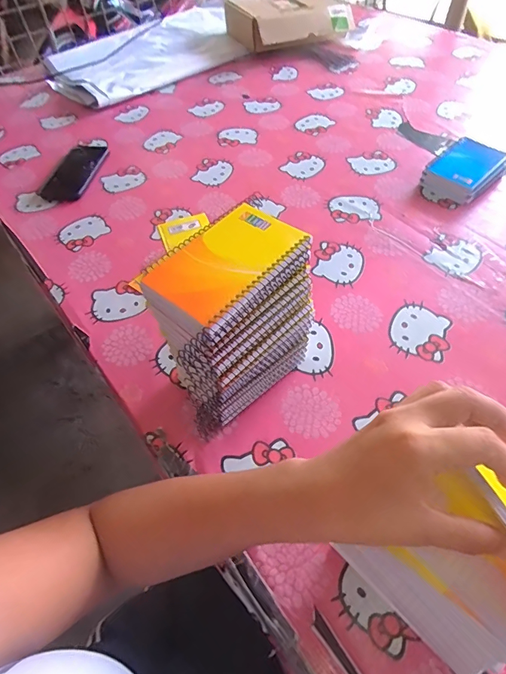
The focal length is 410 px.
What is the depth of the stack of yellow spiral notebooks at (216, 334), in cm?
41.1
